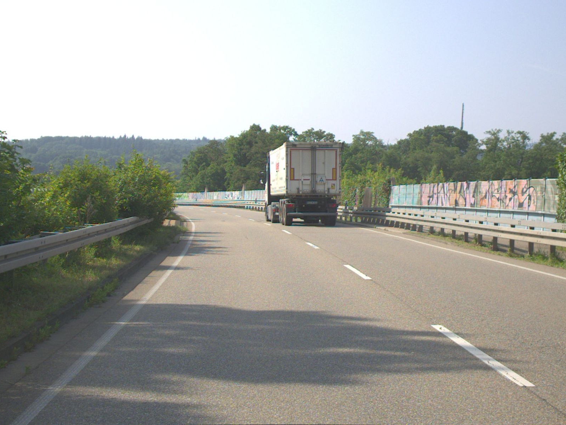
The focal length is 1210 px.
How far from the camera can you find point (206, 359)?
11.3 metres

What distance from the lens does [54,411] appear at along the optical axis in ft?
28.3

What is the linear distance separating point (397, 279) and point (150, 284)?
4.59m

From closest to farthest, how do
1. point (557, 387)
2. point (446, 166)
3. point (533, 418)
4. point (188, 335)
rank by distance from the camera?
point (533, 418)
point (557, 387)
point (188, 335)
point (446, 166)

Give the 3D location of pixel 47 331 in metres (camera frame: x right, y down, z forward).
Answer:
(-2.39, 1.20, 12.32)

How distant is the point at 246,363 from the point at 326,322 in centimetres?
372

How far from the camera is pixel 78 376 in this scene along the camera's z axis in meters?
10.2

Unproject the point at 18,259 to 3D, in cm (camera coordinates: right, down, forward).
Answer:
(-303, 53, 1391)

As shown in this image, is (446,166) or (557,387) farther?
(446,166)

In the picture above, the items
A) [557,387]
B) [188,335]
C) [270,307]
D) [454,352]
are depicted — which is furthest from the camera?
[270,307]

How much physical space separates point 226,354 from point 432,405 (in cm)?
320

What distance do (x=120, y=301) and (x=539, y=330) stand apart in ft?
20.2

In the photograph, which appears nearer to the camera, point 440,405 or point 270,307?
point 440,405

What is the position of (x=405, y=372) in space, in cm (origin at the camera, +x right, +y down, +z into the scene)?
(106, 138, 1051)

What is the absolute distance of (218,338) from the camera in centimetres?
1295

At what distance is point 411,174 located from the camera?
72.5m

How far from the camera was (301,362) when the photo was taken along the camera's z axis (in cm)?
1112

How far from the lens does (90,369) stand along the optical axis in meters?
10.6

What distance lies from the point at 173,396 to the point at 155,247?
19541 millimetres

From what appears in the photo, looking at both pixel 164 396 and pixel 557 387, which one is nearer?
pixel 164 396

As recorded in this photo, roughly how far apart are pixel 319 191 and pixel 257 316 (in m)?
39.3

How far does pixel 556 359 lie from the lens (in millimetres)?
11541

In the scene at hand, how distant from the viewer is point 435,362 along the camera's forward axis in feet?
36.9
